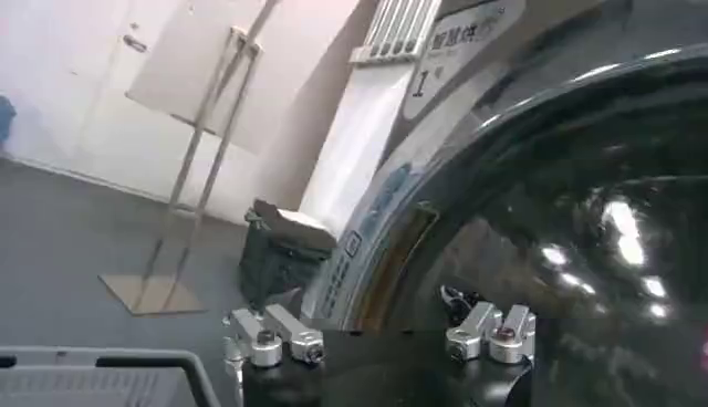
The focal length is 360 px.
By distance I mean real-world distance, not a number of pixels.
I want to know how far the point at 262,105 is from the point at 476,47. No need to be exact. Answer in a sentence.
From the point at 262,105 to the point at 476,47 it is 1.2 meters.
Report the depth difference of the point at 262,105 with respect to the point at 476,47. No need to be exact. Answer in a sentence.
Along the viewing axis, the point at 262,105 lies beyond the point at 476,47 by 1.1 meters.
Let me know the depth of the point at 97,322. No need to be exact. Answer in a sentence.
The point at 97,322 has a depth from the camera of 1.0 meters.
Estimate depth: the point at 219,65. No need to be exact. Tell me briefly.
The point at 219,65 is at a depth of 1.3 meters.
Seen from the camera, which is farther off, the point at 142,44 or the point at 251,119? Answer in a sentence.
For the point at 142,44 versus the point at 251,119, the deeper object is the point at 142,44.
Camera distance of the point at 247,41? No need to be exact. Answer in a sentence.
From the lens, the point at 247,41 is about 1.3 meters away.
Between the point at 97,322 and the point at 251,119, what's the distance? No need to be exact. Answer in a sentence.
The real-world distance between the point at 97,322 and the point at 251,119 is approximately 0.9 meters.
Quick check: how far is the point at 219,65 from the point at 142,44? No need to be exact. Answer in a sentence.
The point at 142,44 lies at a distance from the point at 219,65 of about 1.9 meters.
